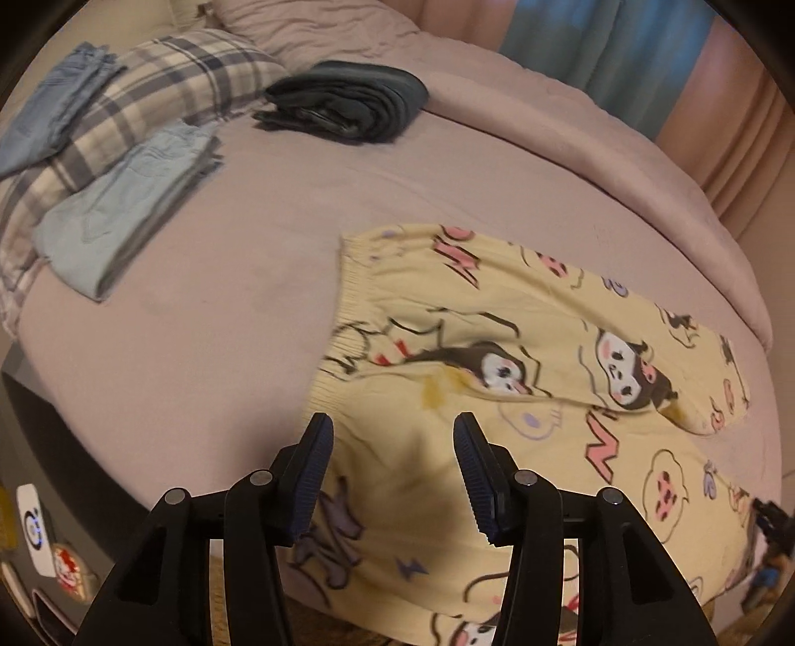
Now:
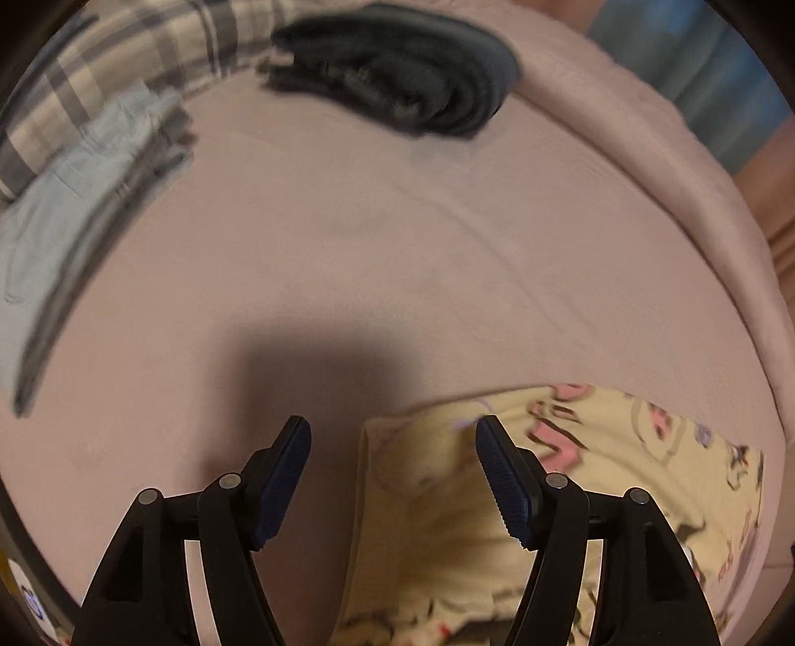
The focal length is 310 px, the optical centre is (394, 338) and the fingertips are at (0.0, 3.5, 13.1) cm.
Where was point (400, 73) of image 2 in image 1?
[343, 108]
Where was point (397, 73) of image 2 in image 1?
[341, 109]
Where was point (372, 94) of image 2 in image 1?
[329, 123]
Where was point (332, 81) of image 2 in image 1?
[304, 118]
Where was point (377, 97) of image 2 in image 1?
[332, 124]
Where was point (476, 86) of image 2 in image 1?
[388, 109]
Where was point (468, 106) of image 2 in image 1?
[385, 122]
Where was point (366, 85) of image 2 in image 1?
[325, 118]
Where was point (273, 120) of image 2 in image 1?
[269, 143]
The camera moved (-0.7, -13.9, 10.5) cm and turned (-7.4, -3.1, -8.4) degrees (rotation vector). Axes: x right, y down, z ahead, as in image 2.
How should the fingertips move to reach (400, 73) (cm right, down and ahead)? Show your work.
In image 1: (343, 108)
Lens distortion: too large to triangulate
Estimated depth ~ 16.1 cm
Right of the camera ~ 0.4 cm
Down from the camera ~ -19.2 cm
From the fingertips = (right, down, depth) - fingertips = (0.4, -19.2, 16.1) - (0.0, 3.5, 13.1) = (0.4, -22.7, 3.0) cm
Would closing now pinch that exact spot? no
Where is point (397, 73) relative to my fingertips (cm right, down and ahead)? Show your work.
In image 1: (341, 109)
Lens distortion: too large to triangulate
Estimated depth ~ 16.1 cm
Right of the camera ~ 0.2 cm
Down from the camera ~ -19.1 cm
From the fingertips = (right, down, depth) - fingertips = (0.2, -19.1, 16.1) - (0.0, 3.5, 13.1) = (0.2, -22.6, 3.0) cm
Would closing now pinch that exact spot? no
